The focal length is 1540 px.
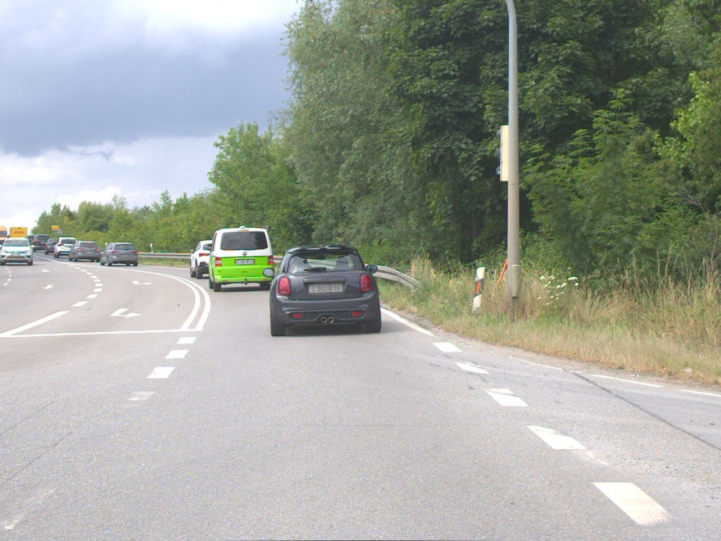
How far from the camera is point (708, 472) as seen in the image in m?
10.3

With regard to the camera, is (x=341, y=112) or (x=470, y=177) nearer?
(x=470, y=177)

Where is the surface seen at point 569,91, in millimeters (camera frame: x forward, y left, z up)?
(34303, -4646, 3941)

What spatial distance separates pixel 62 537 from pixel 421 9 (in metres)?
30.7

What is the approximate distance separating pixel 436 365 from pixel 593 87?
1784cm

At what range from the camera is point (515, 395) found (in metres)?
15.1

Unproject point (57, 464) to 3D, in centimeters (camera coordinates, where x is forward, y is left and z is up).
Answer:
(1059, 208, -132)

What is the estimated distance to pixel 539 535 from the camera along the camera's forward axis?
26.5ft

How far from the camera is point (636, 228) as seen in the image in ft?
78.2

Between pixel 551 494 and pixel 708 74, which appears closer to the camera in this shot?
pixel 551 494

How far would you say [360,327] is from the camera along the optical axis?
83.6 feet

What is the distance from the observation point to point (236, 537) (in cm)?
807

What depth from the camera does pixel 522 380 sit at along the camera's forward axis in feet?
54.5

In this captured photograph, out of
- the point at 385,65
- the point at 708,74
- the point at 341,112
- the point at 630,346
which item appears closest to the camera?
the point at 630,346

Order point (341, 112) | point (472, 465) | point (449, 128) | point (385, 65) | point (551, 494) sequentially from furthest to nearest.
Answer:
point (341, 112) > point (385, 65) > point (449, 128) > point (472, 465) > point (551, 494)

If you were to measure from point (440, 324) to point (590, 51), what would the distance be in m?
11.3

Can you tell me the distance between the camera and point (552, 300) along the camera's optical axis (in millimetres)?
23187

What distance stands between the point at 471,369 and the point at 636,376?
191 centimetres

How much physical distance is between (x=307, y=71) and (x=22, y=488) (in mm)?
41351

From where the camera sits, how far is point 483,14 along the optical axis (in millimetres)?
35906

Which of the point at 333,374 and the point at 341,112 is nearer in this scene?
the point at 333,374

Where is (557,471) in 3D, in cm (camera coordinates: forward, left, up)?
(1028, -131, -133)

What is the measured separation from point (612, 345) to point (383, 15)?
77.1 ft
